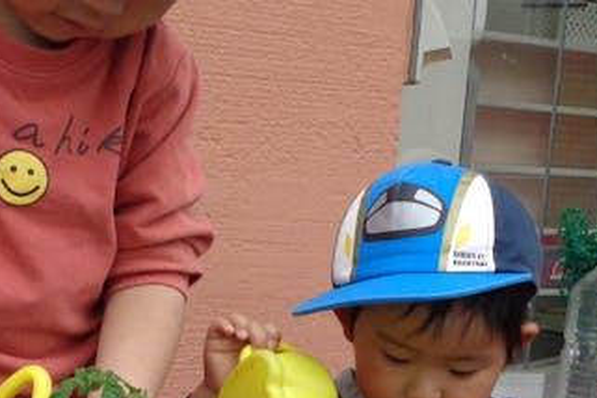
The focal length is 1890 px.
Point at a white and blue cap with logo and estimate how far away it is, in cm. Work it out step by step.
Location: (428, 240)
Opposite edges: (294, 309), (530, 218)
Apparent size = sqrt((530 - 294)^2 + (309 - 218)^2) = 253 px
Physical size ≈ 20.5 cm
Depth = focal length * physical size / apparent size = 1890 * 20.5 / 253 = 153.1 cm
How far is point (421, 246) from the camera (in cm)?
151.8
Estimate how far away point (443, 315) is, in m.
1.530
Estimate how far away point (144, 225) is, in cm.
152.9
